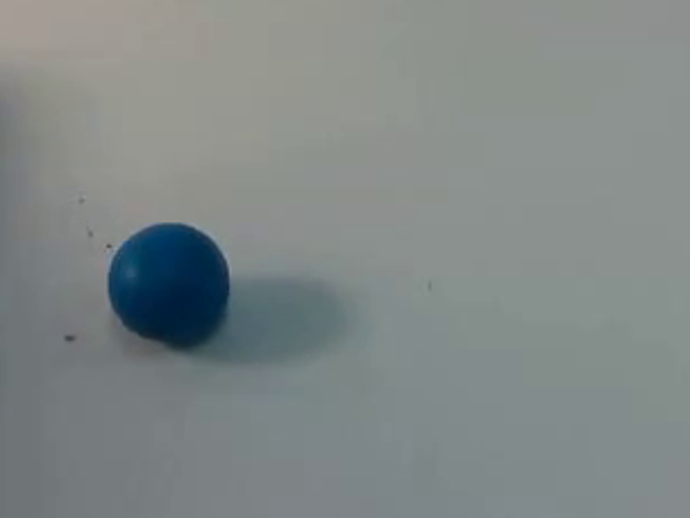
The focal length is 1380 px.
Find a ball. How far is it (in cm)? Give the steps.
Position in the image: (166, 282)
Endpoints: (107, 286), (230, 286)
Span in pixels = 230 - 107 = 123 px
True span ≈ 4.1 cm
Depth = focal length * true span / span in pixels = 1380 * 4.1 / 123 = 46.0 cm
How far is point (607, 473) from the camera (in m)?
0.440
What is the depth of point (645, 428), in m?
0.452
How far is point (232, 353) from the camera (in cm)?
48.8
